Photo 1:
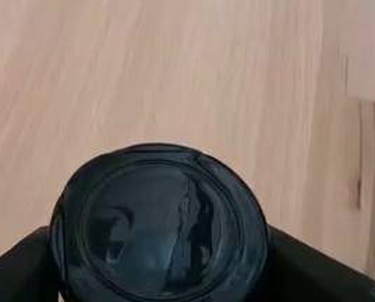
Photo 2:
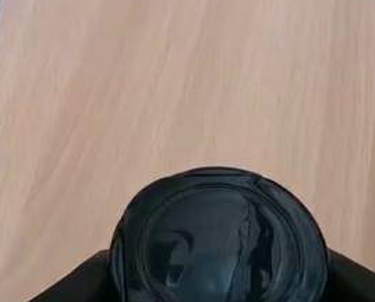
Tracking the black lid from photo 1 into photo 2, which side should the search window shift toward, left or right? Right
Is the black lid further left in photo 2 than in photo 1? No
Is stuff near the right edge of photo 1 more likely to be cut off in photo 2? Yes
